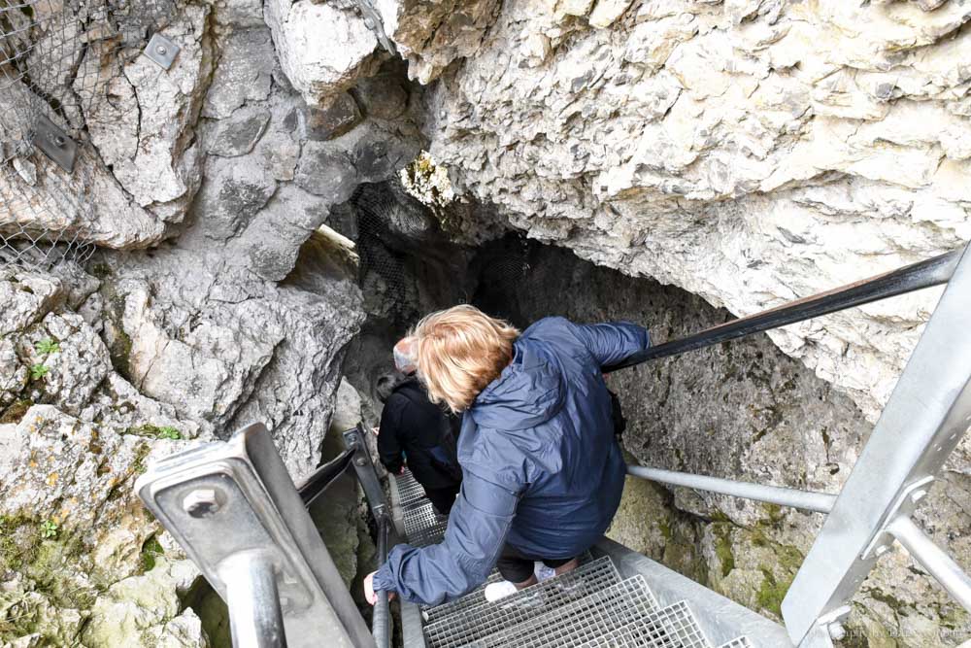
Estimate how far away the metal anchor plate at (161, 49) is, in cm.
344.7
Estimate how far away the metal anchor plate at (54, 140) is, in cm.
323.6
